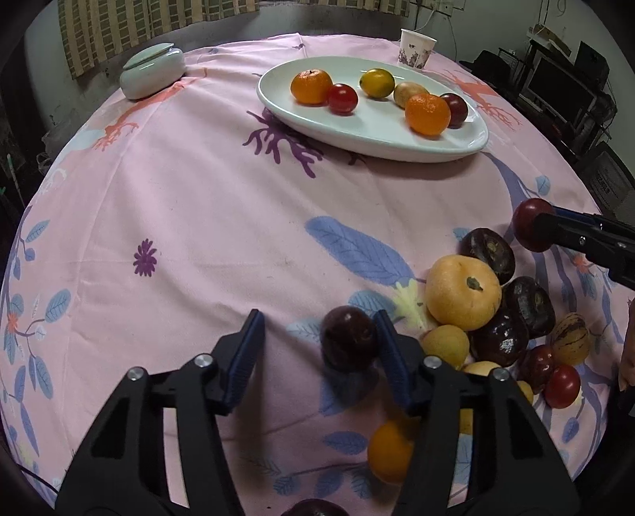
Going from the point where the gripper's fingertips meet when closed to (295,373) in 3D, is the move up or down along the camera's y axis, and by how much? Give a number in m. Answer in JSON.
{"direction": "down", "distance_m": 0.024}

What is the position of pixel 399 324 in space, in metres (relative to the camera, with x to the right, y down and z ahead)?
(0.044, 0.039, 0.123)

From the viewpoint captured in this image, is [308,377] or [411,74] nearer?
[308,377]

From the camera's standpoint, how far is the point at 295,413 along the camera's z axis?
0.098m

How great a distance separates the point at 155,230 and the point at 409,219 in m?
0.180

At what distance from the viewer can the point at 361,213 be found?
0.160 metres

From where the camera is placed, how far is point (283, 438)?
91 mm

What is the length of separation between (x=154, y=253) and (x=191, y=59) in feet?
1.832

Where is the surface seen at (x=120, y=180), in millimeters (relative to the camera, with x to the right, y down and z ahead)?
(-193, -71, 174)

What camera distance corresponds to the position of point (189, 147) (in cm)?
19.9

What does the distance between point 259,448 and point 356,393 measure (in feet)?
0.185

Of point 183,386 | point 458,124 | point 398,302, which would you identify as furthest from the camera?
point 458,124

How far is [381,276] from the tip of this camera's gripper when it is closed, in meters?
0.043

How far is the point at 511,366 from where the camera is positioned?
104 millimetres

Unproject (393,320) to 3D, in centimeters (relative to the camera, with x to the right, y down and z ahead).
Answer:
(4.1, 3.7, 12.4)

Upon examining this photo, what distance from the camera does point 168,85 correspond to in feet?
1.016

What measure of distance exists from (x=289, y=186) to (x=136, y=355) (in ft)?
0.501

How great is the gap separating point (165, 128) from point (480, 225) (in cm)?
34.1

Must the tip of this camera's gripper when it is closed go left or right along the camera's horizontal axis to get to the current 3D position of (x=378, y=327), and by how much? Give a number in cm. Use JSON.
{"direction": "right", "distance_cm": 2.8}

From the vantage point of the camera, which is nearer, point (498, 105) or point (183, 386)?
point (183, 386)

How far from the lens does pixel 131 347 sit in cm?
10.6

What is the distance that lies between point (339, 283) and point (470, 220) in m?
0.121

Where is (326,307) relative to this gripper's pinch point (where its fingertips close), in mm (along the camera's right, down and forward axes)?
(5, -6, -3)

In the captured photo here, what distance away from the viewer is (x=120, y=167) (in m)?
0.184

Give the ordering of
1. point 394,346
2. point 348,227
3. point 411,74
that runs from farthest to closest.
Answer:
point 411,74, point 348,227, point 394,346

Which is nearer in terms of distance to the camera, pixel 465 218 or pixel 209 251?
pixel 209 251

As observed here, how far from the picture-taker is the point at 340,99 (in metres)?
0.202
